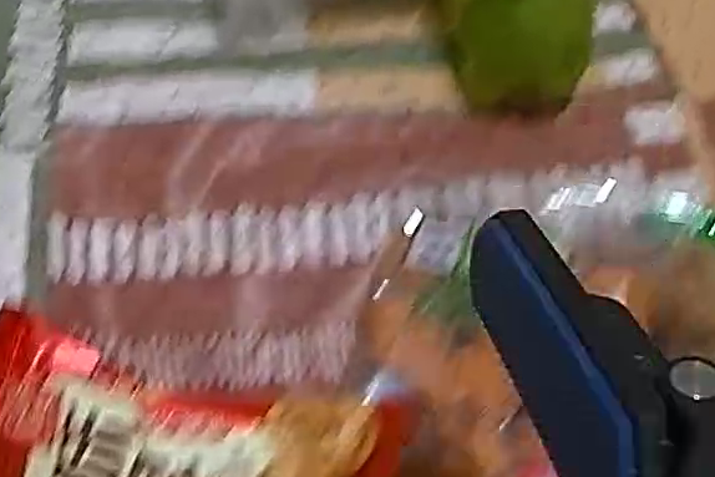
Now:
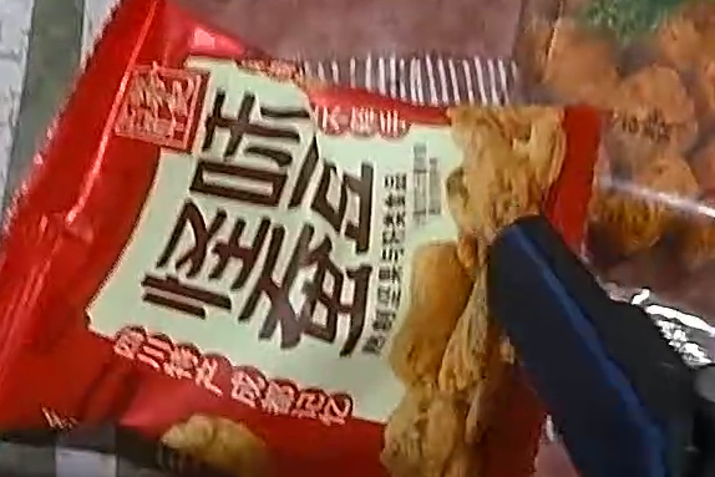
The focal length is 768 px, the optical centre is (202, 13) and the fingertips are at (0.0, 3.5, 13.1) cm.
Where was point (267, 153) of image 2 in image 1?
[99, 467]
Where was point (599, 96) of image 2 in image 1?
[424, 377]
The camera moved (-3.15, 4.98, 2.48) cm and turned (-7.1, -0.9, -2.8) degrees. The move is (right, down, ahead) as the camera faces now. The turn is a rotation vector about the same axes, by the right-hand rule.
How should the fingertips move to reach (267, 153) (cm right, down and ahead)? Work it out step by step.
Match in image 1: (99, 467)
Lens distortion: too large to triangulate
Depth ≈ 12.2 cm
Right of the camera = (x − centre x) × depth / focal length = (267 − 202) × 12.2 / 768 = 1.0 cm
Down from the camera = (y − centre y) × depth / focal length = (153 − 13) × 12.2 / 768 = 2.2 cm
Offset = (right, down, depth) − fingertips = (1.0, 2.2, 12.2) − (0.0, 3.5, 13.1) = (1.0, -1.3, -0.9) cm
Between the fingers? maybe
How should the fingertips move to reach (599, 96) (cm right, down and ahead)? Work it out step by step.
Match in image 1: (424, 377)
Lens distortion: too large to triangulate
Depth ≈ 14.1 cm
Right of the camera ≈ 8.1 cm
Down from the camera ≈ 1.7 cm
Offset = (right, down, depth) − fingertips = (8.1, 1.7, 14.1) − (0.0, 3.5, 13.1) = (8.1, -1.8, 1.0) cm
Between the fingers? no
